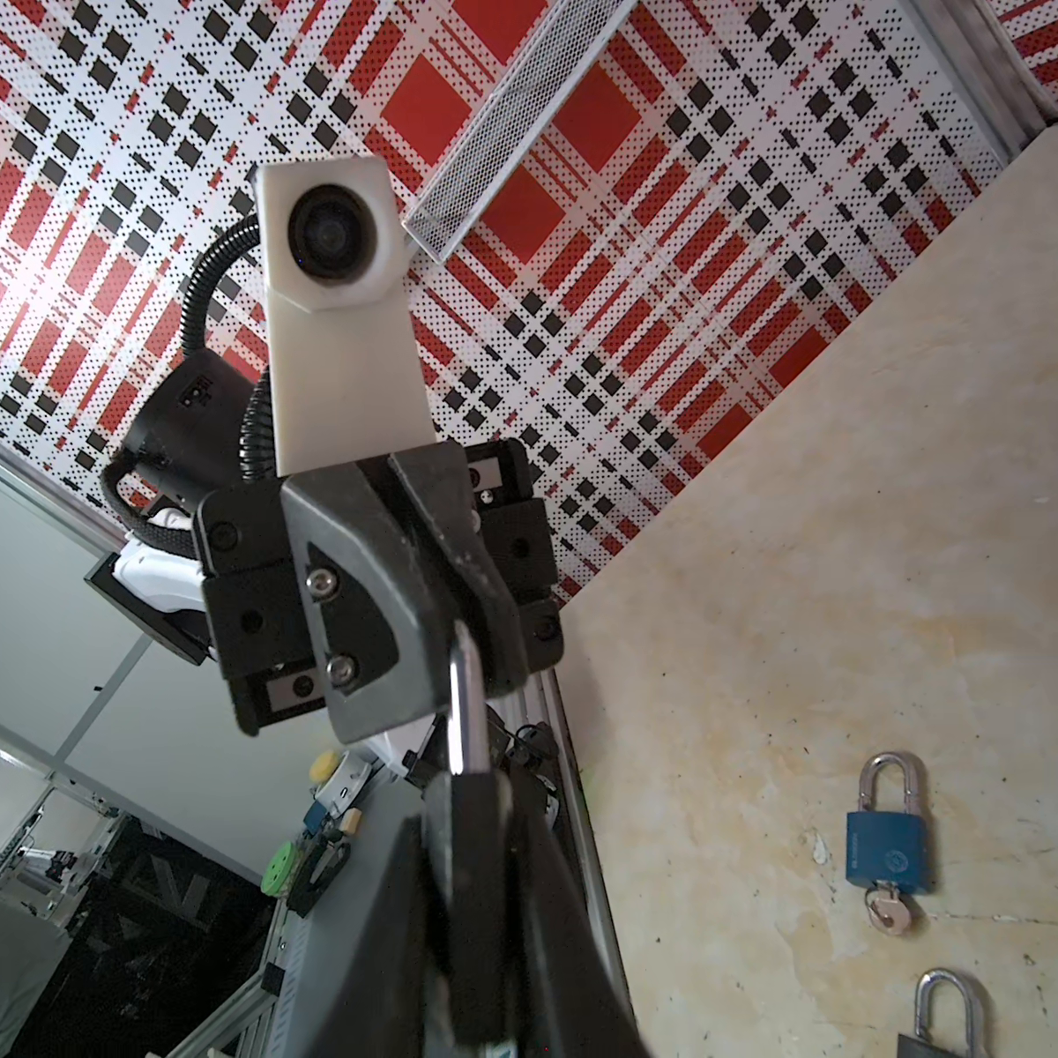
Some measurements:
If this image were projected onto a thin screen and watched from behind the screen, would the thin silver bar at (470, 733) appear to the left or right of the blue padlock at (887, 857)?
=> Right
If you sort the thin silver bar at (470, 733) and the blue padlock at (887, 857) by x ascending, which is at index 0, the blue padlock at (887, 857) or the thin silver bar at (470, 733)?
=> The thin silver bar
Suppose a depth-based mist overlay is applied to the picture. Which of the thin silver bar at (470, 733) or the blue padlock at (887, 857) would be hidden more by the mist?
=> The blue padlock
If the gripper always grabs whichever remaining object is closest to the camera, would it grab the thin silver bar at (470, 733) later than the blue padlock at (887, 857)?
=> No
